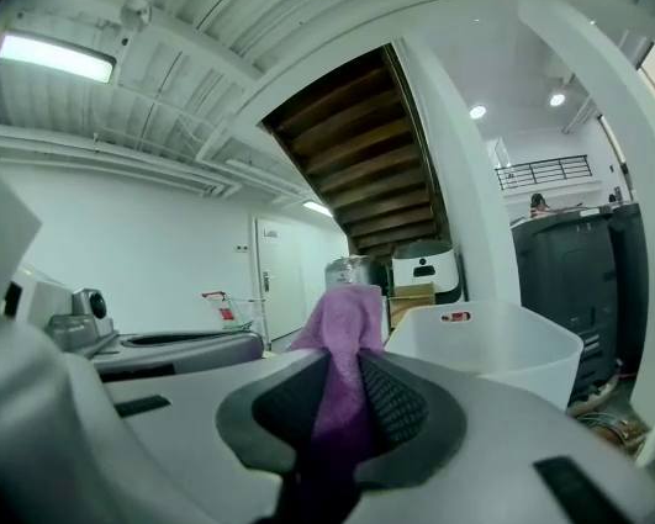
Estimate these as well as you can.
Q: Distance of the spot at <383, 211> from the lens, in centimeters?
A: about 217 cm
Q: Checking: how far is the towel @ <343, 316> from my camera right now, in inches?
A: about 5 in
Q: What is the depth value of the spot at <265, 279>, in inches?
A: about 117 in
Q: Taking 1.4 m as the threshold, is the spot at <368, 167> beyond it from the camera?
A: yes
